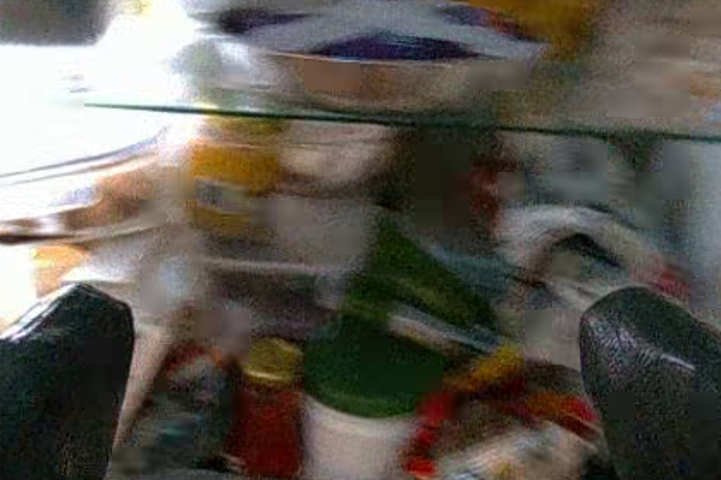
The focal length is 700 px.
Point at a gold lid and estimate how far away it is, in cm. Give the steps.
Location: (272, 363)
Edges: (247, 357), (299, 367)
Size in the image = sqrt((299 - 247)^2 + (367 - 357)^2) = 53 px
Physical size: about 3.4 cm
Distance = focal length * physical size / size in the image = 700 * 3.4 / 53 = 44.9 cm
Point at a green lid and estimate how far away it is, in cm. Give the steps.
Location: (363, 372)
Edges: (307, 348), (422, 397)
Size in the image = sqrt((422 - 307)^2 + (397 - 348)^2) = 125 px
Physical size: about 8.0 cm
Distance = focal length * physical size / size in the image = 700 * 8.0 / 125 = 44.8 cm
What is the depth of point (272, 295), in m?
0.456
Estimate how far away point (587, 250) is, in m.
0.395
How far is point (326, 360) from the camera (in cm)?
44.9
